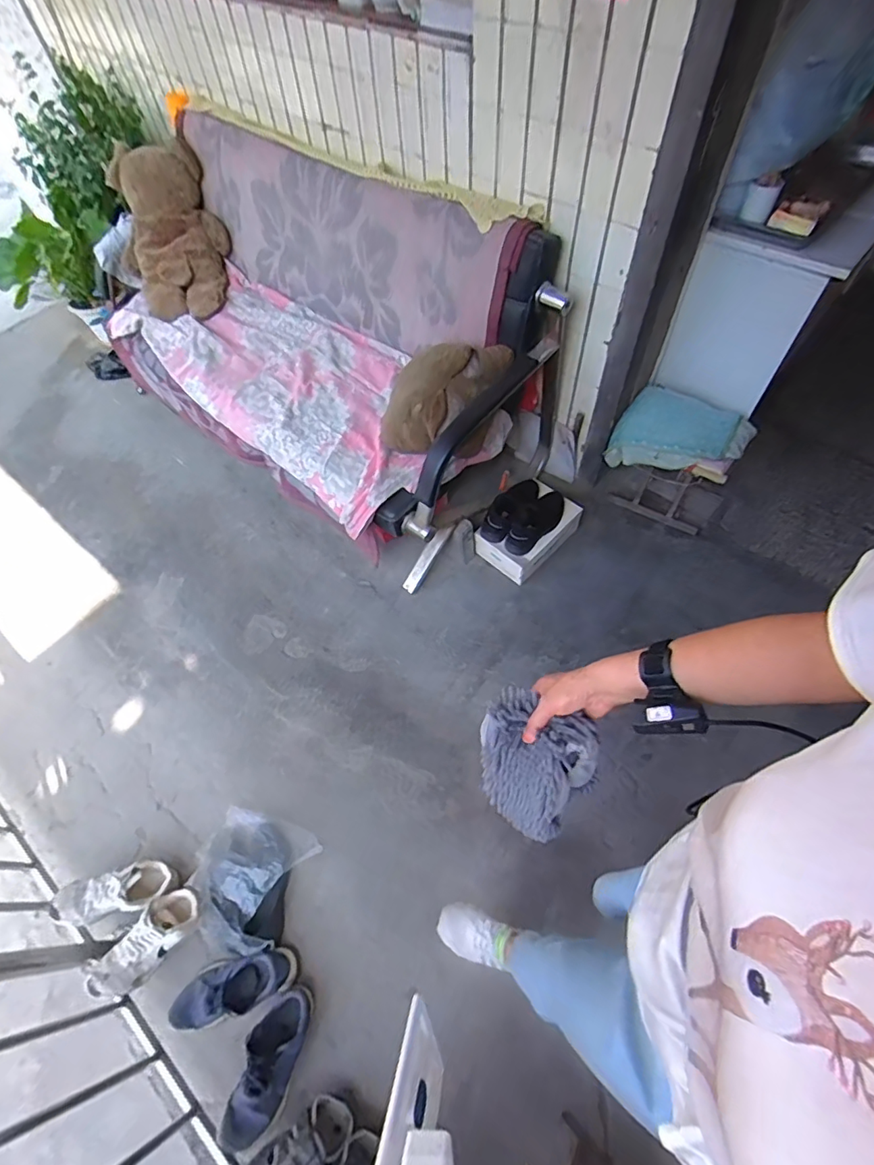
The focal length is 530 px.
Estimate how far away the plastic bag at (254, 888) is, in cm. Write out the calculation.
Edges: (281, 820), (214, 960)
Physical size parallel to the image plane ≈ 39.2 cm
Apparent size = sqrt((281 - 214)^2 + (960 - 820)^2) = 155 px
Depth = focal length * physical size / apparent size = 530 * 39.2 / 155 = 134.0 cm
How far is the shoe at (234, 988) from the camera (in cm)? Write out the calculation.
Edges: (169, 1009), (299, 966)
Physical size parallel to the image plane ≈ 31.9 cm
Apparent size = sqrt((299 - 169)^2 + (1009 - 966)^2) = 137 px
Depth = focal length * physical size / apparent size = 530 * 31.9 / 137 = 123.4 cm
